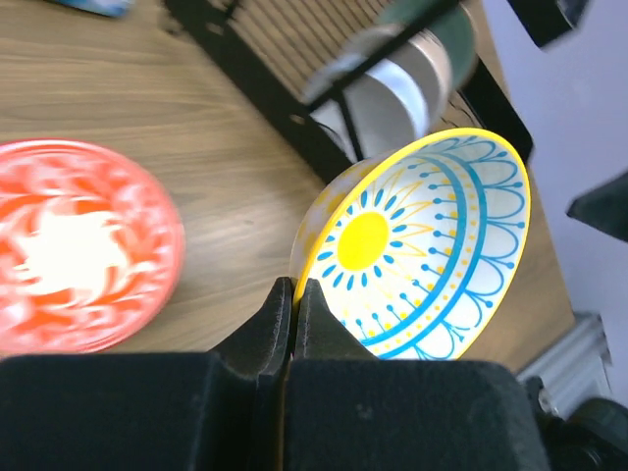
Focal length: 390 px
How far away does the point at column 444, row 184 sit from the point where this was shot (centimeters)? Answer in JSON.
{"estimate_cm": 17.8}
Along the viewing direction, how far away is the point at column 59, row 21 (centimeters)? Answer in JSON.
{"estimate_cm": 29.5}
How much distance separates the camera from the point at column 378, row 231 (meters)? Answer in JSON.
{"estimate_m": 0.189}
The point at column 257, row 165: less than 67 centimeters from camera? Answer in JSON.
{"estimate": true}
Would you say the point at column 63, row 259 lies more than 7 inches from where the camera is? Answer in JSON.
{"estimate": true}
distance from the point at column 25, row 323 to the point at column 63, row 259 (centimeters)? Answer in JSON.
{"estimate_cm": 4.4}
